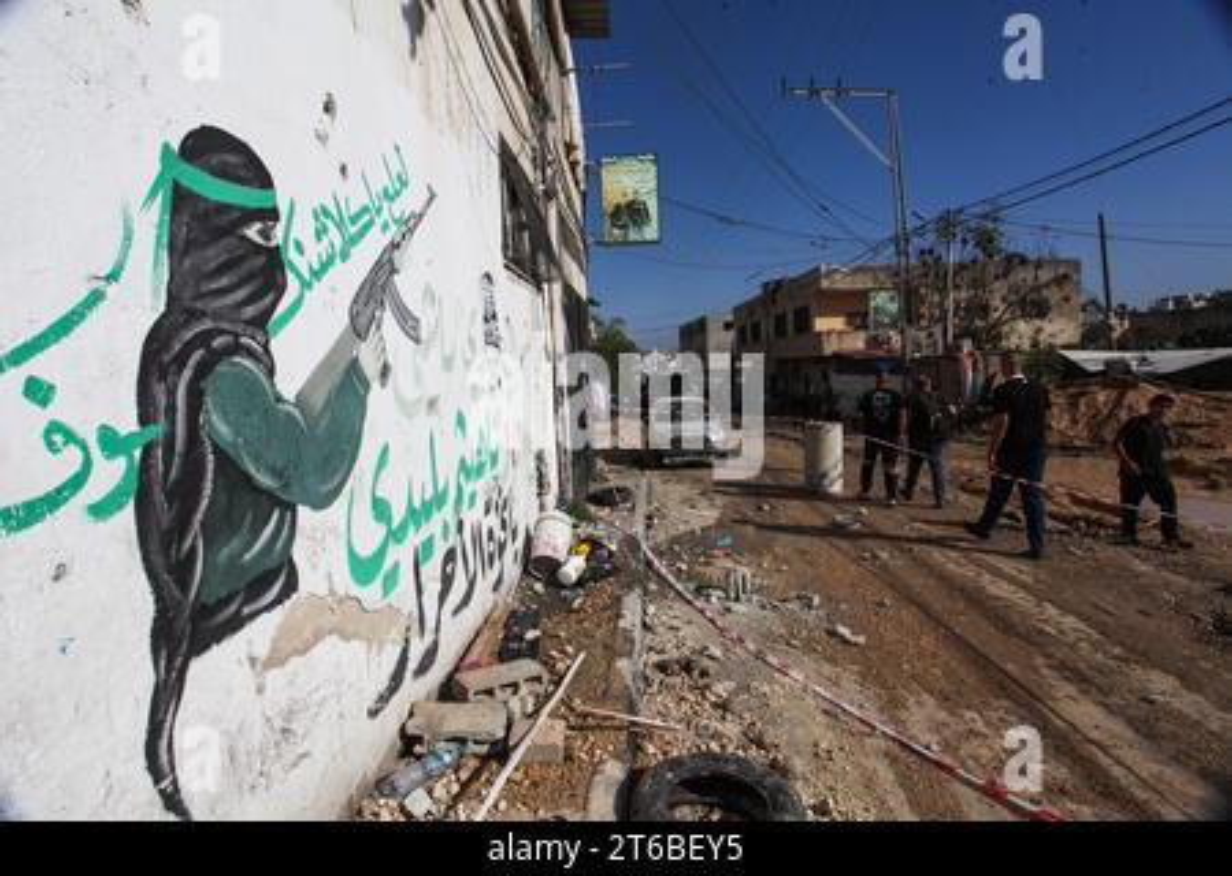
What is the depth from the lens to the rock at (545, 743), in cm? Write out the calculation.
Opposite edges: (552, 717), (552, 764)
Actual size across the view ≈ 22.8 cm
Apparent size = 764 - 717 = 47 px
Focal length ≈ 620 px
Depth = focal length × actual size / apparent size = 620 × 22.8 / 47 = 300.8 cm
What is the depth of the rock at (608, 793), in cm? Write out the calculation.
Opposite edges: (612, 759), (599, 820)
Actual size across the view ≈ 28.4 cm
Apparent size = √((612 - 599)² + (820 - 759)²) = 62 px
Depth = focal length × actual size / apparent size = 620 × 28.4 / 62 = 284.0 cm
